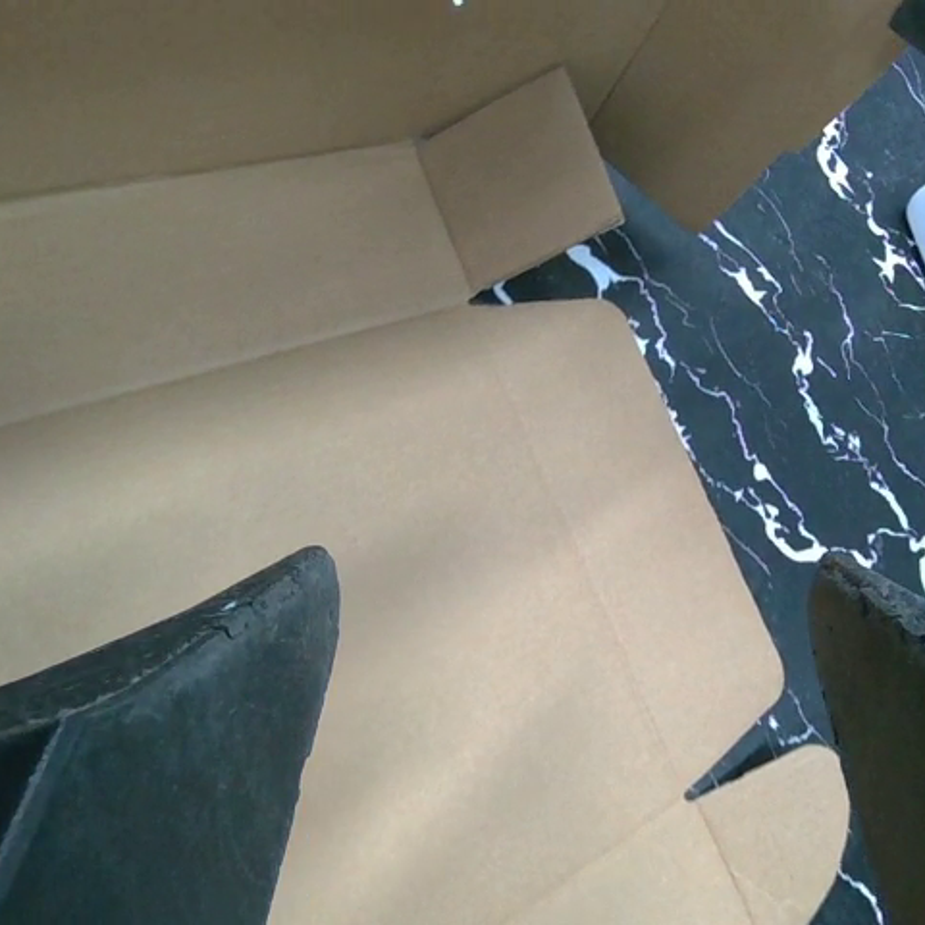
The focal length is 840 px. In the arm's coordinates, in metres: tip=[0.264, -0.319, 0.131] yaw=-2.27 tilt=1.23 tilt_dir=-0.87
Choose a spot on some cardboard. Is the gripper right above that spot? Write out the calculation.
Cardboard: at (141, 384)
Spot straight below the gripper: (405, 636)
Error right in the picture ≈ -0.080 m
Error up in the picture ≈ 0.064 m
Picture right, in the arm's axes = (cos(yaw), sin(yaw)) = (cos(-2.27), sin(-2.27)) = (-0.644, -0.765)
Picture up, in the arm's axes = (-sin(yaw), cos(yaw)) = (0.765, -0.644)
Move = error right × picture right + error up × picture up = -0.080 × (-0.644, -0.765) + 0.064 × (0.765, -0.644) = (0.100, 0.020) m
New position = tip + move = (0.264, -0.319) + (0.100, 0.020) = (0.364, -0.299) m
Distance to move = √(0.100² + 0.020²) = 0.102 m
Lined up (within 0.02 m)? 0.102 ≥ 0.02, so no
